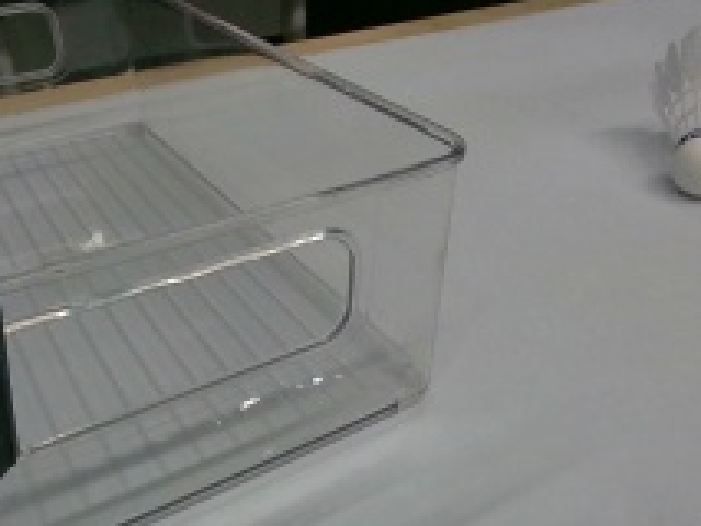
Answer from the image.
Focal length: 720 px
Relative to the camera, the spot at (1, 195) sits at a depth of 31.0 cm.
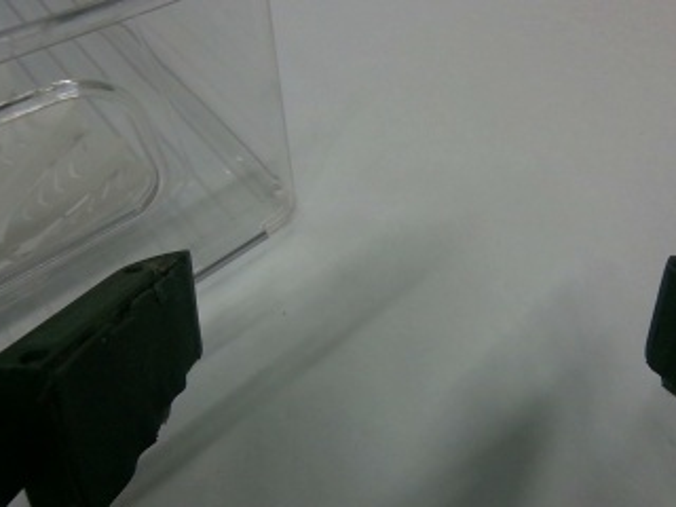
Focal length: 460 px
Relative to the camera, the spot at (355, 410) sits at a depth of 11.5 cm.
